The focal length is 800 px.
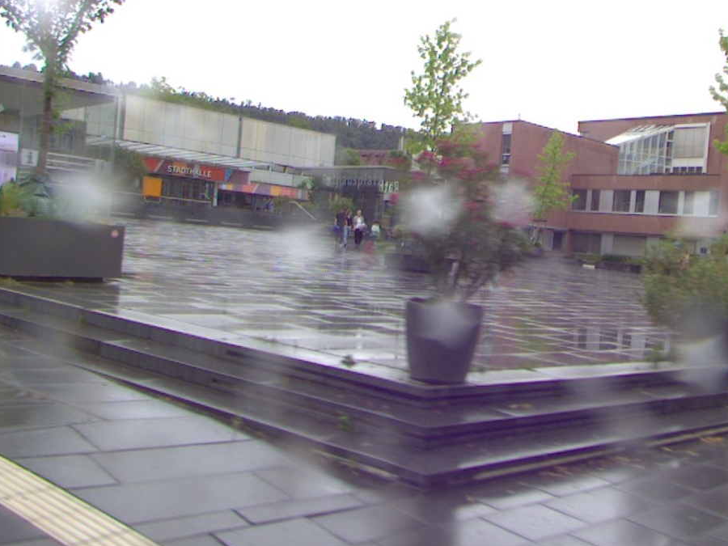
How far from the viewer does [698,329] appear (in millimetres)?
8051

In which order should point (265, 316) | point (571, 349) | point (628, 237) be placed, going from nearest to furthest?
point (571, 349) < point (265, 316) < point (628, 237)

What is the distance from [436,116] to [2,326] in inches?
608

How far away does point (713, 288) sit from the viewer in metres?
7.90

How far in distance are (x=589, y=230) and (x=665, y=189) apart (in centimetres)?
721

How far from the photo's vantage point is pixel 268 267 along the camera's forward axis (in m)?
18.7

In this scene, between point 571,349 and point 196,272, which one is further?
point 196,272

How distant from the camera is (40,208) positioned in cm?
1075

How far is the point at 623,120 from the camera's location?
70.3 m

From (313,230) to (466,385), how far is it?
43.9 m

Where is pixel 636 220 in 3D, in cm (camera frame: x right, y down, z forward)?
(2000, -371, 5641)

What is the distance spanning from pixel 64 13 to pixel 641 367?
8.56m

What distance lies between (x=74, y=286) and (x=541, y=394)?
666cm

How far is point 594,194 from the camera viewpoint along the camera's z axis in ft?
208

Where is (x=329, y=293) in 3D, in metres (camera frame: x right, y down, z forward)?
(-0.51, 0.31, 12.98)

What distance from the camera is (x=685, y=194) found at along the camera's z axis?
53413mm

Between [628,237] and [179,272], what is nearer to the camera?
[179,272]

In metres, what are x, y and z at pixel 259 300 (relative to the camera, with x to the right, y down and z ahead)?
(-1.34, 0.35, 10.93)

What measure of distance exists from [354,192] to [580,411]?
51224 mm

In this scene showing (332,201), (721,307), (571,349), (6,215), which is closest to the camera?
(721,307)

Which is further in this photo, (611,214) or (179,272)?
(611,214)

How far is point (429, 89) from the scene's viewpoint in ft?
72.8

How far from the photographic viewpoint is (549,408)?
6187 mm
